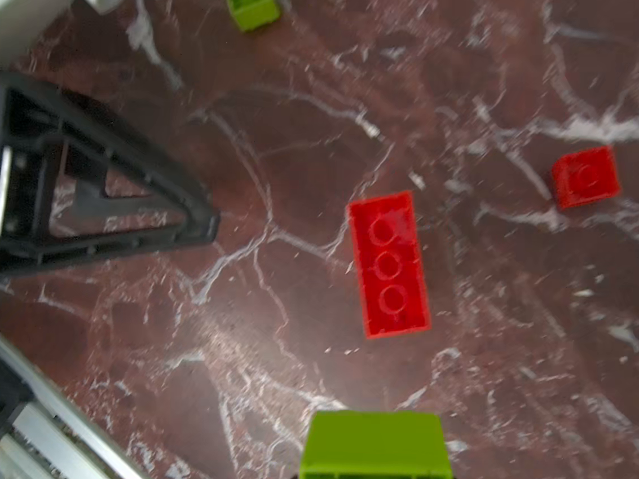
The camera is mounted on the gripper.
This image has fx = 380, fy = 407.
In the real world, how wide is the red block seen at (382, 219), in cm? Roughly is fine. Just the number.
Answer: 3
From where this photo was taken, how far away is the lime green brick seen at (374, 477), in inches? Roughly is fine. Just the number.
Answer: 3
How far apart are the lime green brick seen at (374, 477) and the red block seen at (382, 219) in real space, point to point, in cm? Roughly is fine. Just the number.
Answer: 12
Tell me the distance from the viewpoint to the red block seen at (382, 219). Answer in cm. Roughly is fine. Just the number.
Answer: 19
